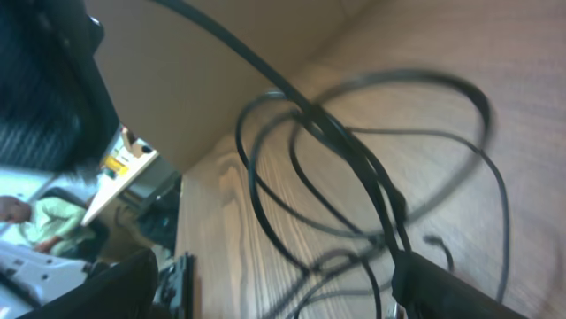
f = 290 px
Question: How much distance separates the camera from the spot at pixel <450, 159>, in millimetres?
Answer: 318 millimetres

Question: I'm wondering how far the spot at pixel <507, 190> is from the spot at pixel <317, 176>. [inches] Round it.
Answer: 10 inches

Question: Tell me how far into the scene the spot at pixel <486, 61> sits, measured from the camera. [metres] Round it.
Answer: 0.37 metres

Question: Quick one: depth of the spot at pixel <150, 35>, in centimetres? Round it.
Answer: 70 centimetres

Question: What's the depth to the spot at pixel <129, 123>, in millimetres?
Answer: 785 millimetres

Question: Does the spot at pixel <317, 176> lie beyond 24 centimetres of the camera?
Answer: Yes

